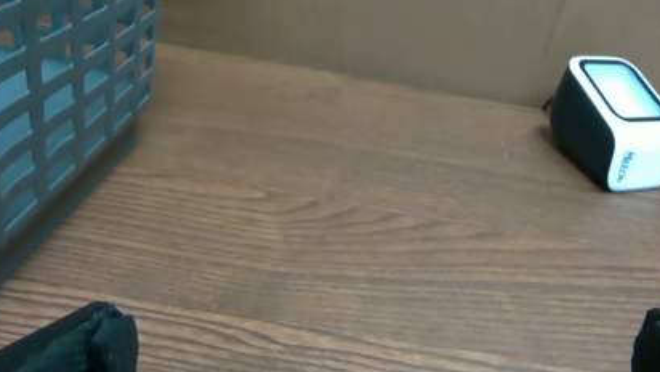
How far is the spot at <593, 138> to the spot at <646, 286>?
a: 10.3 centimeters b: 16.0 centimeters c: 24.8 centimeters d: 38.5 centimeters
b
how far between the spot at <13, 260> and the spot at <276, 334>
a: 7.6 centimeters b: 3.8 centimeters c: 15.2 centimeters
c
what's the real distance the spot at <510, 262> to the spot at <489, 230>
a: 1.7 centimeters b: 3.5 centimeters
b
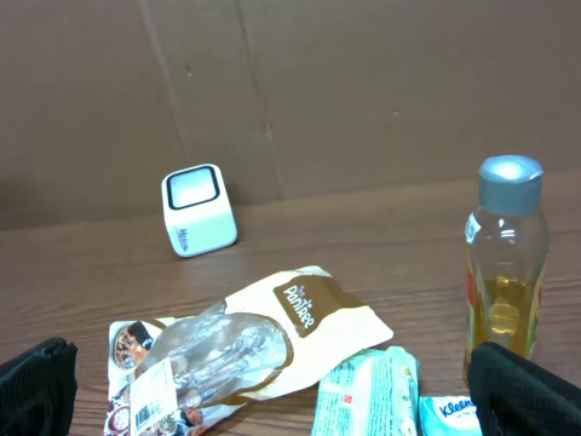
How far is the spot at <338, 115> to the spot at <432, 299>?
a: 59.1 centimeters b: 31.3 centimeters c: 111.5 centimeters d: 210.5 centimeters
b
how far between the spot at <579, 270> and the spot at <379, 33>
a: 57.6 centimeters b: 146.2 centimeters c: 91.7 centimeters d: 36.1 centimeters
d
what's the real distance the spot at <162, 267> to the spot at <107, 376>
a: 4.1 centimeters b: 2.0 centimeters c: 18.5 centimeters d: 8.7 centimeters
c
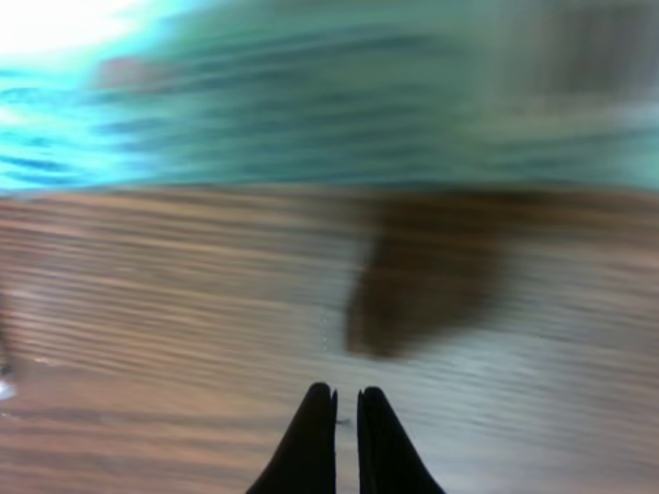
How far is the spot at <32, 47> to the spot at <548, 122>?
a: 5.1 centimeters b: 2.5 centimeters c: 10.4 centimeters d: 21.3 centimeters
c
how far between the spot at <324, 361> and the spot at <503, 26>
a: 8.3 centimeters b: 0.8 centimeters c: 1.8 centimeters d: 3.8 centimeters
a
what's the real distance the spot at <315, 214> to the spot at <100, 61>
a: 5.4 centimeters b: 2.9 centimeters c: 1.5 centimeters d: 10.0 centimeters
a
